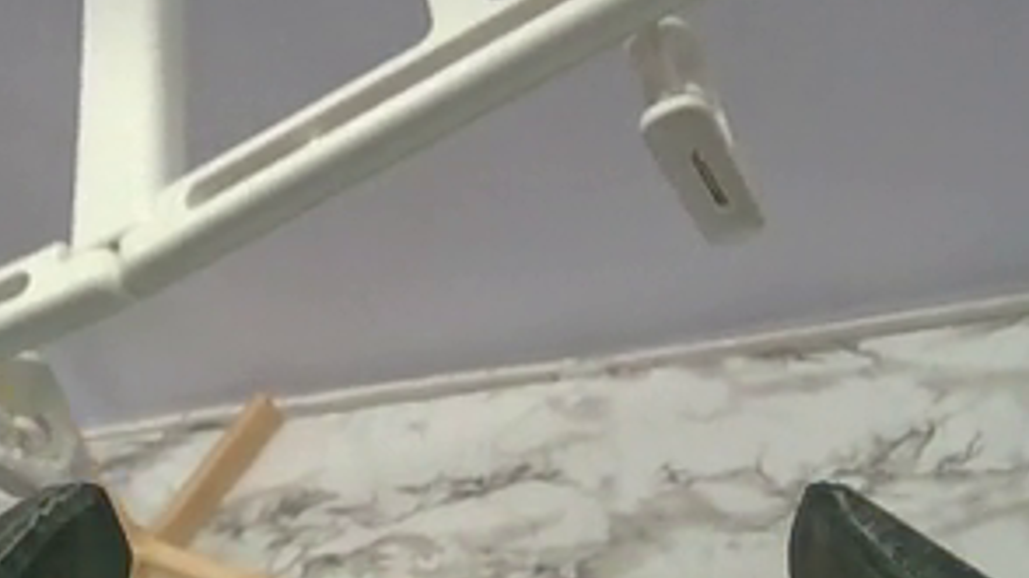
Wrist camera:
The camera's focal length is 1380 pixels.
### Provide the 3D position vector of the small clip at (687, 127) in the camera's frame, axes x forward, y right, z up, in millimeters.
[275, 37, 42]

